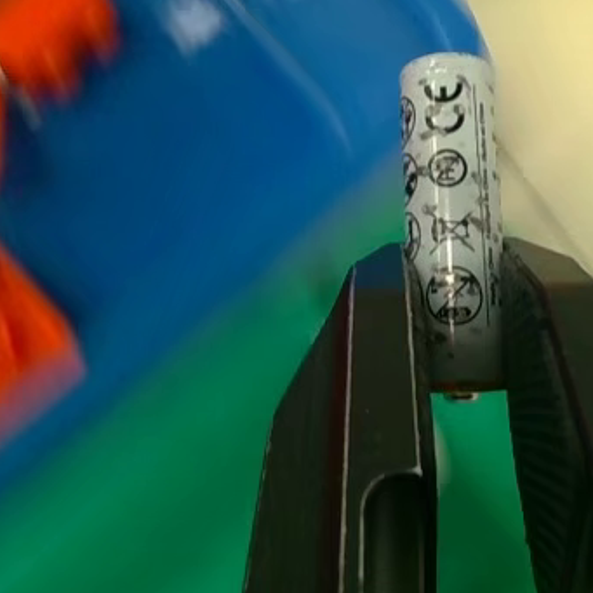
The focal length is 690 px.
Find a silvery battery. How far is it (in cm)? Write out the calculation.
Location: (451, 199)
Edge pixels: (447, 52), (458, 396)
Apparent span = sqrt((458 - 447)**2 + (396 - 52)**2) = 344 px
Actual span ~ 4.8 cm
Depth = focal length * actual span / apparent span = 690 * 4.8 / 344 = 9.6 cm
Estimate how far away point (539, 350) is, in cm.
7.0
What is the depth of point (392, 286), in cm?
7.9
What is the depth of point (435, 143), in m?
0.10
